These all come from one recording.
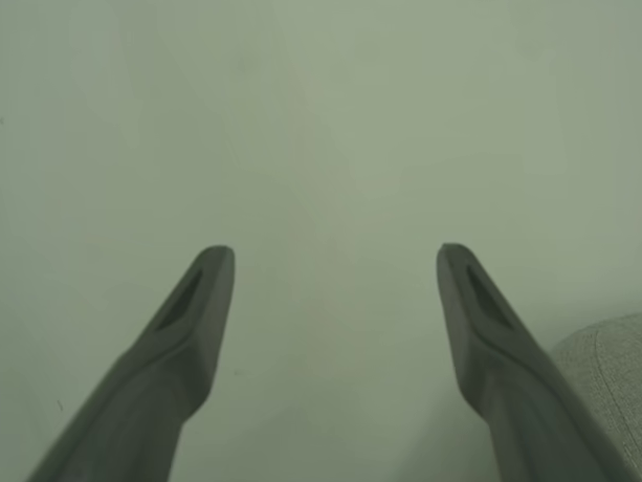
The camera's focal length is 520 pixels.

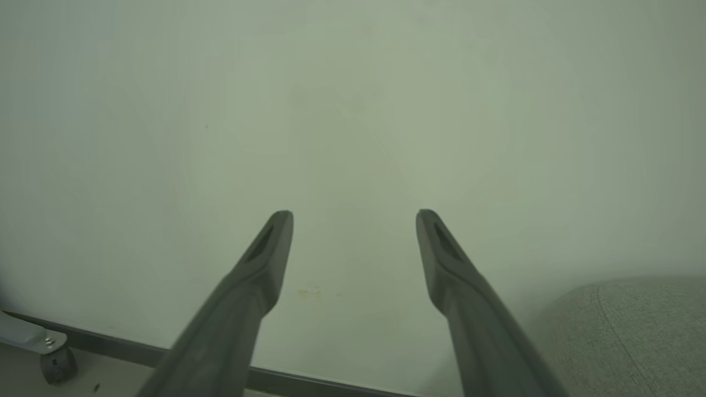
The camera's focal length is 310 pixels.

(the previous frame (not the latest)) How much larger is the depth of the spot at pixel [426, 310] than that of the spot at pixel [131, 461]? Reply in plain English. The front-to-back separation from the spot at pixel [131, 461] back to the spot at pixel [426, 310] is 0.314 meters.
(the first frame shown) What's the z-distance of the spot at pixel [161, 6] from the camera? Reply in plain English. The range from the camera to the spot at pixel [161, 6] is 0.326 meters.
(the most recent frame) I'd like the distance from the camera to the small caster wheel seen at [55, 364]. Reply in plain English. The small caster wheel seen at [55, 364] sits 0.511 meters from the camera.
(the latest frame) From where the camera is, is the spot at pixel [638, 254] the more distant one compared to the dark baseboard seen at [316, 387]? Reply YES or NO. NO.
